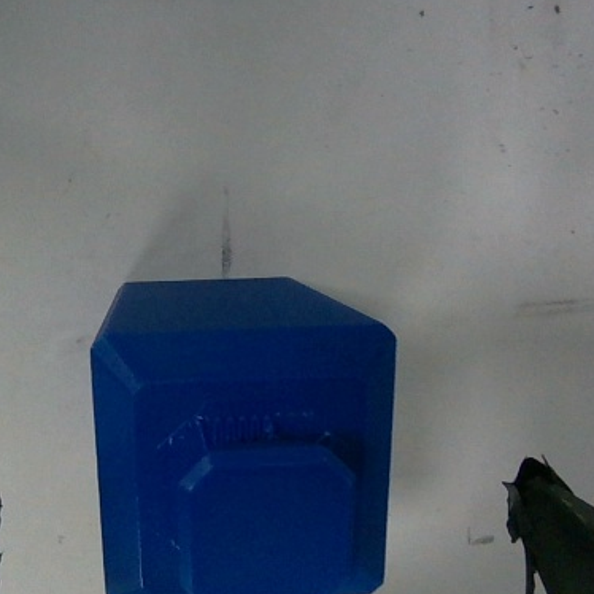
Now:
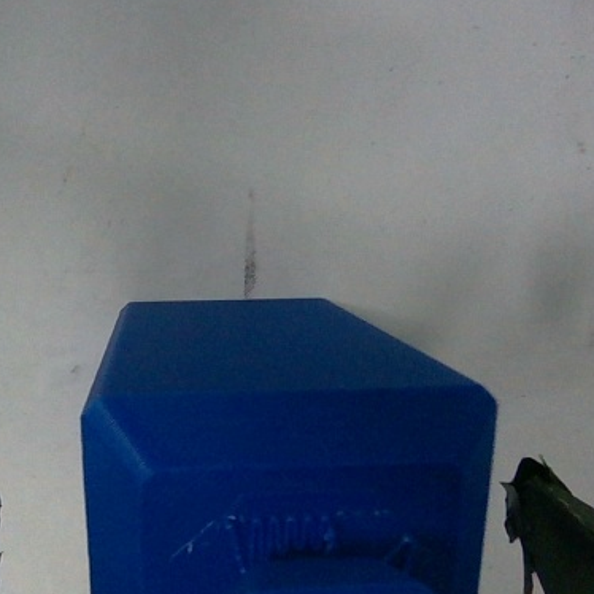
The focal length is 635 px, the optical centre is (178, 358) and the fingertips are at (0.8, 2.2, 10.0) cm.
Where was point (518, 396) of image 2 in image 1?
[457, 359]
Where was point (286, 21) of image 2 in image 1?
[251, 45]
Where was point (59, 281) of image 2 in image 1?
[65, 266]
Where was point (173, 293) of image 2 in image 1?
[162, 274]
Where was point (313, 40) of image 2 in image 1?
[274, 61]
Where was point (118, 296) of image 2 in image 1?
[115, 278]
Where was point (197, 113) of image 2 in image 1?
[179, 123]
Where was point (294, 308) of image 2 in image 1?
[262, 284]
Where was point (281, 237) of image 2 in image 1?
[252, 226]
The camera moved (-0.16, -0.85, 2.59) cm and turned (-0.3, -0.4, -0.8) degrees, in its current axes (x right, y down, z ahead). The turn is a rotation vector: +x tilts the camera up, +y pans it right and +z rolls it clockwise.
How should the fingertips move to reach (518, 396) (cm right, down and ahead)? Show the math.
Same point in image 1: (457, 359)
Lens distortion: small
With the camera's turn undone = (457, 359) rotated by (0.3, 0.4, 0.8) degrees = (462, 360)
Disparity in x = 462 − 518 = -56 px
Pixels from centre = 462 − 178 = 284 px
Depth = (focal length × move right − pixels from centre × move ahead) / disparity = (635 × (-0.16) − 284 × 2.59) / (-56) = (-101.6 − 735.56) / (-56) = -837.16 / (-56) = 14.9 cm
Right of the camera = (x − centre x) × depth / focal length = (518 − 178) × 14.9 / 635 = 8.0 cm
Down from the camera = (y − centre y) × depth / focal length = (396 − 358) × 14.9 / 635 = 0.9 cm
Offset = (right, down, depth) − fingertips = (8.0, 0.9, 14.9) − (0.8, 2.2, 10.0) = (7.2, -1.3, 4.9) cm
If I closed now, would that point be between the fingertips? no
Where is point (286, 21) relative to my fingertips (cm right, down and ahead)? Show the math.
Same point in image 1: (251, 45)
Lens distortion: small
With the camera's turn undone = (251, 45) rotated by (0.3, 0.4, 0.8) degrees = (260, 42)
Disparity in x = 260 − 286 = -26 px
Pixels from centre = 260 − 178 = 82 px
Depth = (focal length × move right − pixels from centre × move ahead) / disparity = (635 × (-0.16) − 82 × 2.59) / (-26) = (-101.6 − 212.38) / (-26) = -313.98 / (-26) = 12.1 cm
Right of the camera = (x − centre x) × depth / focal length = (286 − 178) × 12.1 / 635 = 2.1 cm
Down from the camera = (y − centre y) × depth / focal length = (21 − 358) × 12.1 / 635 = -6.4 cm
Offset = (right, down, depth) − fingertips = (2.1, -6.4, 12.1) − (0.8, 2.2, 10.0) = (1.3, -8.6, 2.1) cm
If I closed now, would that point be between the fingertips? no
